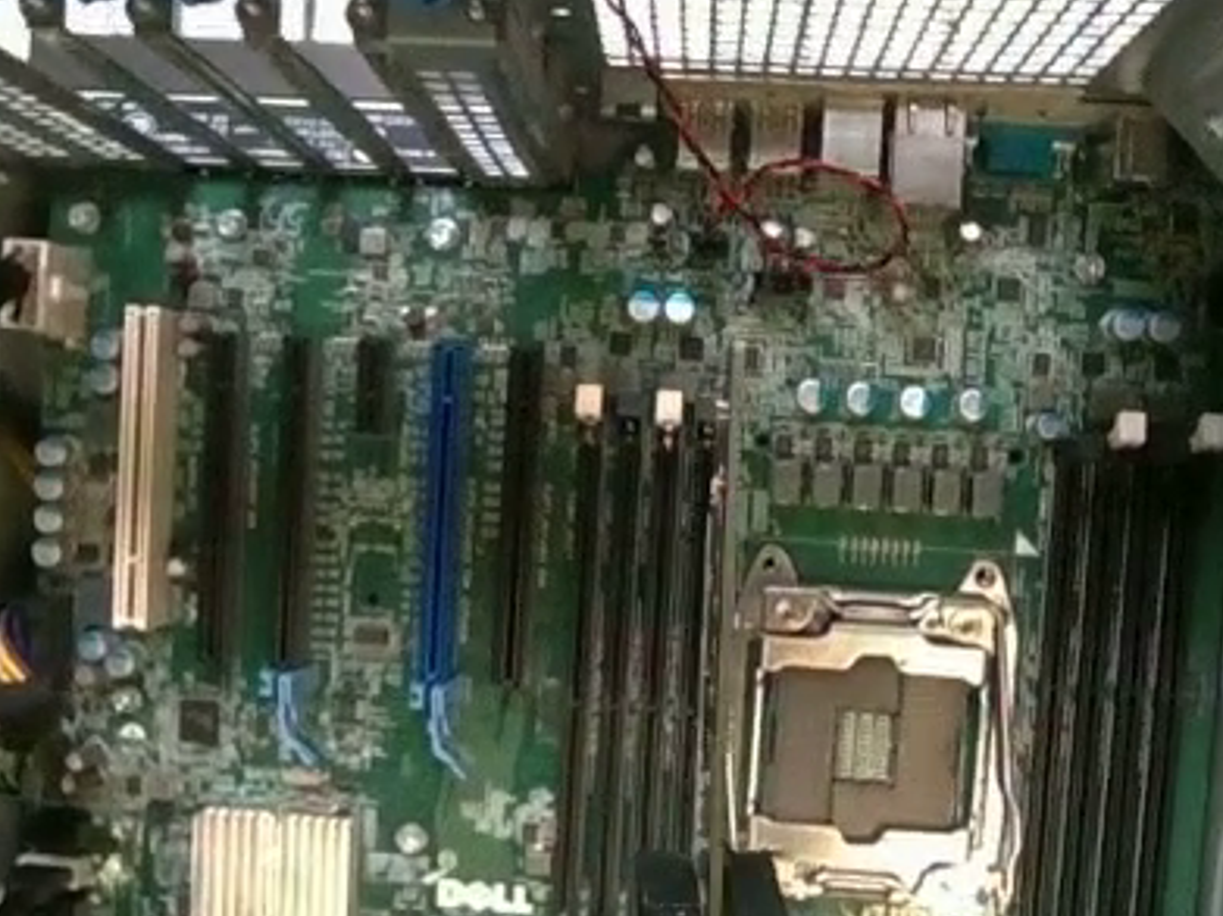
The estimated distance from the motherboard seen at column 502, row 542 to the CPU socket seen at column 877, row 739 is 11.3 cm.
The real width of the CPU socket is roughly 6.7 cm.
